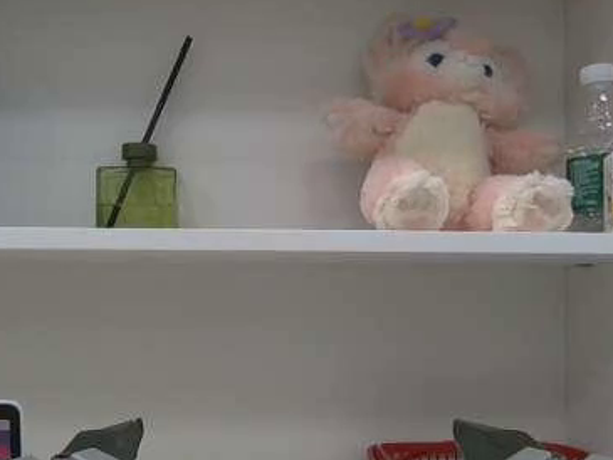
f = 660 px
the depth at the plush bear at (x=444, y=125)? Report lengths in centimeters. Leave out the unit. 70.2
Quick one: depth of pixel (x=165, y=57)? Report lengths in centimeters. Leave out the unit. 79.0
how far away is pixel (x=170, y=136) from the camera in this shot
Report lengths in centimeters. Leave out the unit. 78.3
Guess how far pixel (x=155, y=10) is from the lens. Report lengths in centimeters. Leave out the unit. 79.3
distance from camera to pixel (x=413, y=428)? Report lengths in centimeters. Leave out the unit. 77.8
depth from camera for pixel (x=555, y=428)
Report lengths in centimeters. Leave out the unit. 79.4
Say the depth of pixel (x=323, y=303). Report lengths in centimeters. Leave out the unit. 78.2
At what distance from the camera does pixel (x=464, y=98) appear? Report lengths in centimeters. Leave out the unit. 72.0
